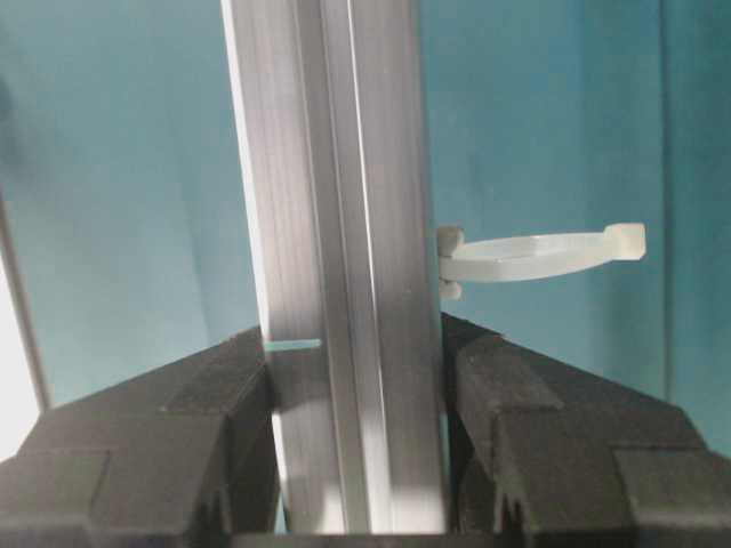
Measure the straight-line distance from pixel (x=495, y=142) to pixel (x=319, y=64). Measure in cm. Format: JSON
=> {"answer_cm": 40.8}
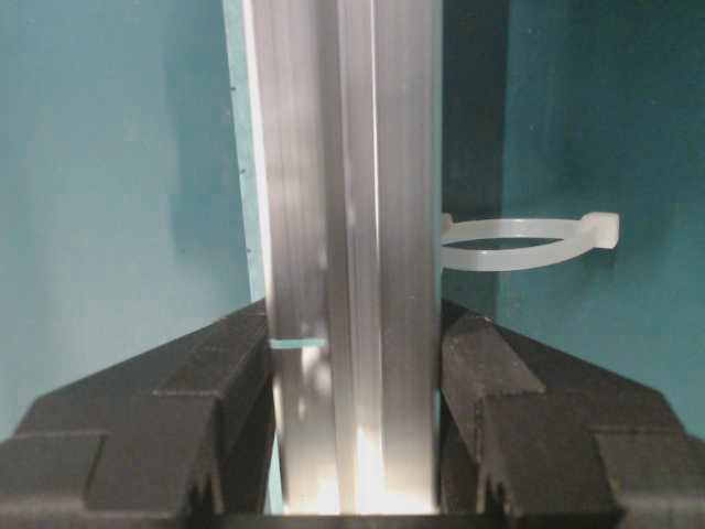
Measure the straight-line distance from pixel (x=553, y=100) to pixel (x=358, y=393). Measure in cm. Format: JSON
=> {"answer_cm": 8.8}
